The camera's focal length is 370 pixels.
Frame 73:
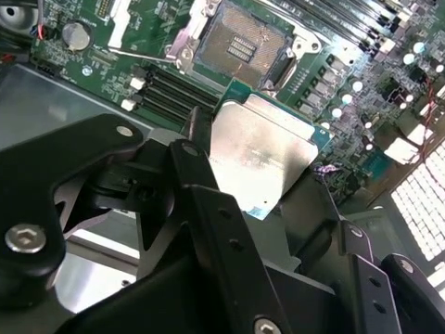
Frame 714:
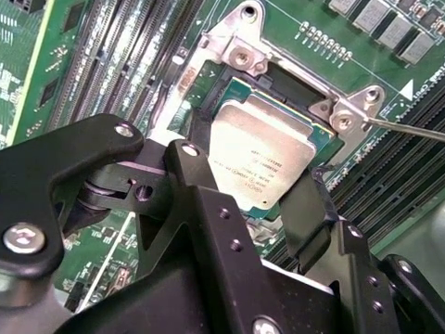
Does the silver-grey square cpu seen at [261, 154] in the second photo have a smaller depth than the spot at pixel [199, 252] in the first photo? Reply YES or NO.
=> NO
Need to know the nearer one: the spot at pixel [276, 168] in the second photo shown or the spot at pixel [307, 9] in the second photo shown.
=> spot at pixel [307, 9] in the second photo shown
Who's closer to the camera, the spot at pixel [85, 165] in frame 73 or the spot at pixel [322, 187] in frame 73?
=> spot at pixel [85, 165] in frame 73
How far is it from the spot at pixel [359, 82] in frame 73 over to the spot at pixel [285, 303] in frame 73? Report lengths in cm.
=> 24.5
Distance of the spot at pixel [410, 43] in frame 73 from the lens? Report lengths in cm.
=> 27.2
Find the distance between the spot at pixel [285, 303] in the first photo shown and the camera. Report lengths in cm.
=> 8.0
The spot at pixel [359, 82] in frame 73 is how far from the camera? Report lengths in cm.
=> 28.5
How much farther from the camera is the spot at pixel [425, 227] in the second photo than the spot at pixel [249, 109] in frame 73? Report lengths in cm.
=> 3.4
